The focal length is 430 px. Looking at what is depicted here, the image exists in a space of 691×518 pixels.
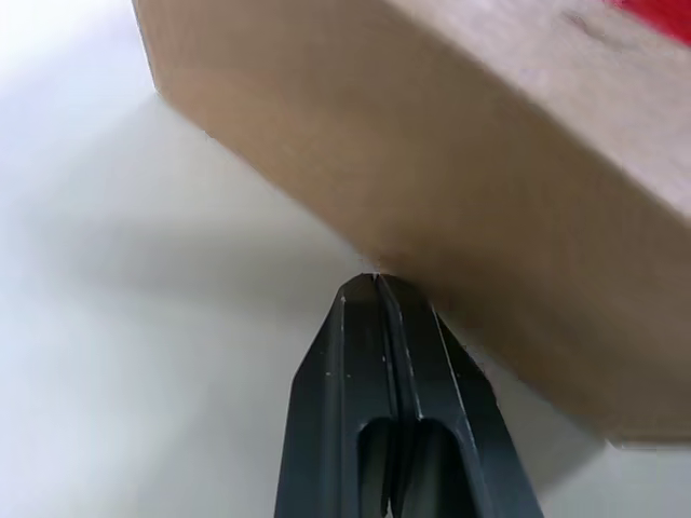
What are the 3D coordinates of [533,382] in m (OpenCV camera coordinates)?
(0.041, 0.027, 0.092)

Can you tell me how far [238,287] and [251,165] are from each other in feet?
0.109

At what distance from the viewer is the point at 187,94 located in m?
0.106

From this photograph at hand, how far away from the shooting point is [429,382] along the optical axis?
0.060m

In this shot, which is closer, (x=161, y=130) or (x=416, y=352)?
(x=416, y=352)

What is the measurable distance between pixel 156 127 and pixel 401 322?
0.086 meters

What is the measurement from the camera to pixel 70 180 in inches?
4.08

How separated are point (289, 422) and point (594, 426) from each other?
7.1cm

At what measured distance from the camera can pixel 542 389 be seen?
3.63 inches

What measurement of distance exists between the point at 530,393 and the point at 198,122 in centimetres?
10.6

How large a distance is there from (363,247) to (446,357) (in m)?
0.041

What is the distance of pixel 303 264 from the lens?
10.0cm

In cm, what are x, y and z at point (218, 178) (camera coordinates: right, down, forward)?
(-3.2, -2.1, 10.8)

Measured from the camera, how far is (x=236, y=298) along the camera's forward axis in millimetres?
96

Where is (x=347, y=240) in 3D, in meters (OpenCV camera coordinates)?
(0.001, -0.005, 0.103)

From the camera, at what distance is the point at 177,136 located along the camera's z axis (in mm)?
112

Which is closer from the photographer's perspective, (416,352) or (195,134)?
(416,352)

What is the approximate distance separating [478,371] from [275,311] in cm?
4.8

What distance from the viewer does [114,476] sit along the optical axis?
0.082 metres

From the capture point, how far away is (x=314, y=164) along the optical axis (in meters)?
0.088
